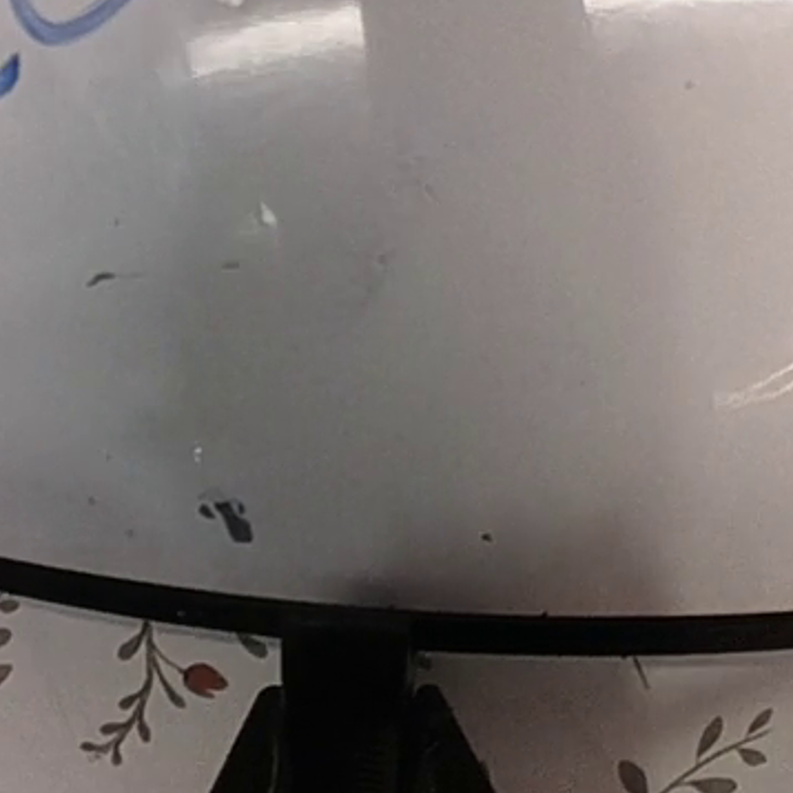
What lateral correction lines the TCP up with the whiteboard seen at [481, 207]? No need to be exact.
Looks like 1 cm to the right.
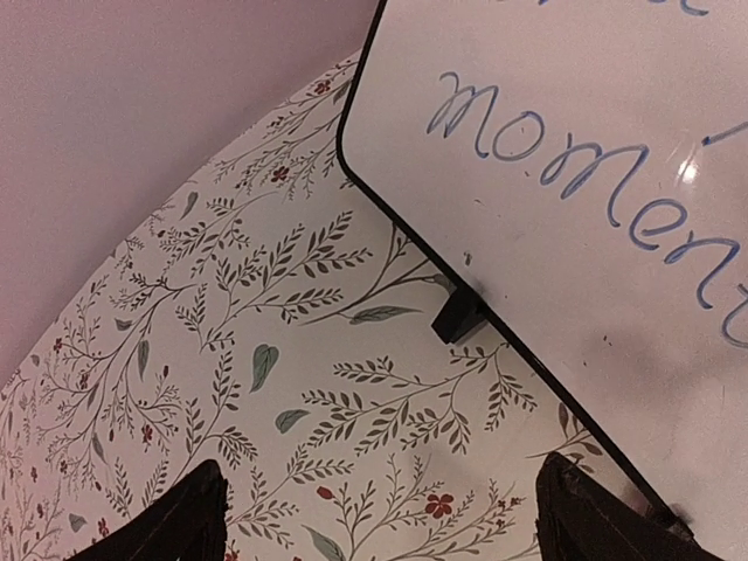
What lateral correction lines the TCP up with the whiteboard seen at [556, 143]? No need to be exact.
Looks like 7 cm to the right.
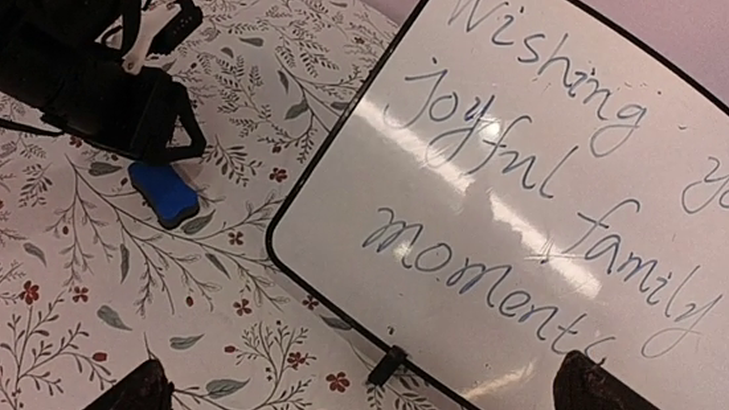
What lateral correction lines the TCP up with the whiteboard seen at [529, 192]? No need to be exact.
Looks like 12 cm to the right.
